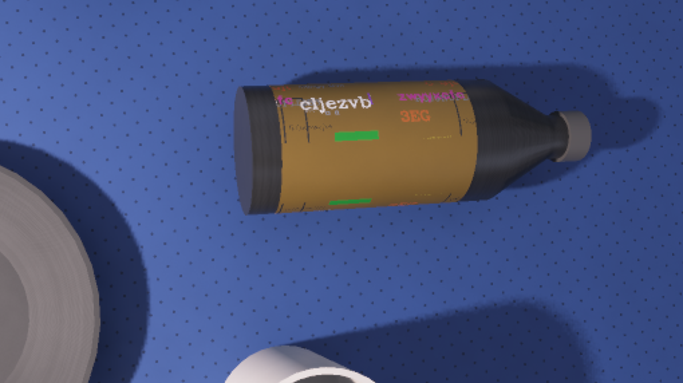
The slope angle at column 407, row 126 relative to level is 5°.
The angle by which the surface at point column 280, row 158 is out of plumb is 73°.
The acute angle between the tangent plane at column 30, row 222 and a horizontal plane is 33°.
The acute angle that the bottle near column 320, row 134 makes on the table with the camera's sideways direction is 5°.
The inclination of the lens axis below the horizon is 73°.
